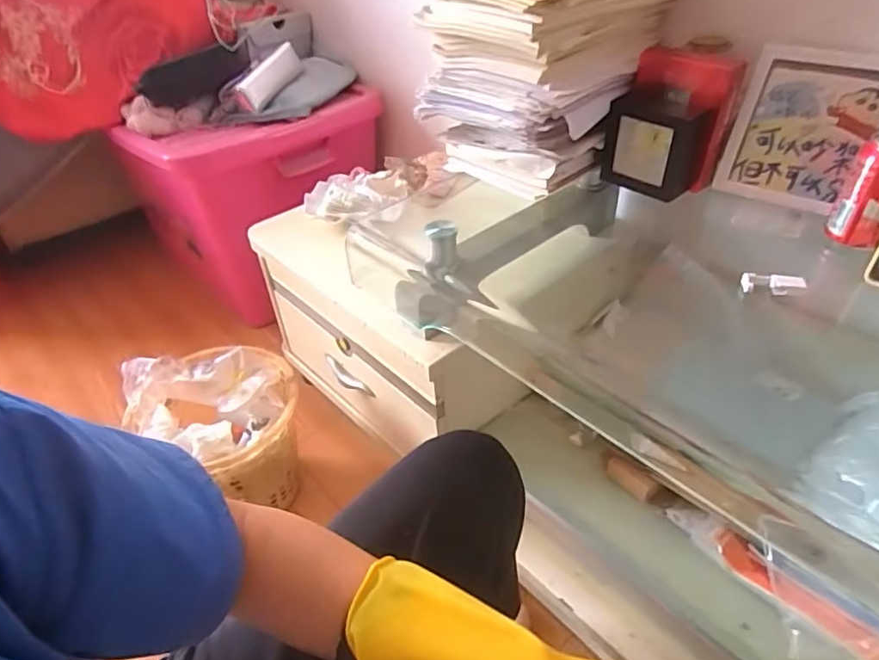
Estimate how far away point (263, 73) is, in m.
1.230
